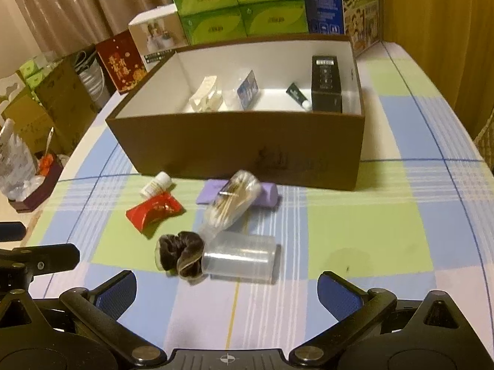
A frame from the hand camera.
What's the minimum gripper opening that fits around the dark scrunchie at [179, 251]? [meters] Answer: About 0.052 meters.
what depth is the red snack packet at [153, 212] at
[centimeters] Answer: About 36.3 centimeters.
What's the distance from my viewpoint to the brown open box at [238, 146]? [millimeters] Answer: About 329 millimeters.
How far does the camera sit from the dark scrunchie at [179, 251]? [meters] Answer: About 0.308 meters.
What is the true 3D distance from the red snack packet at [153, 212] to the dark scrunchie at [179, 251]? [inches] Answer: About 3.3 inches.
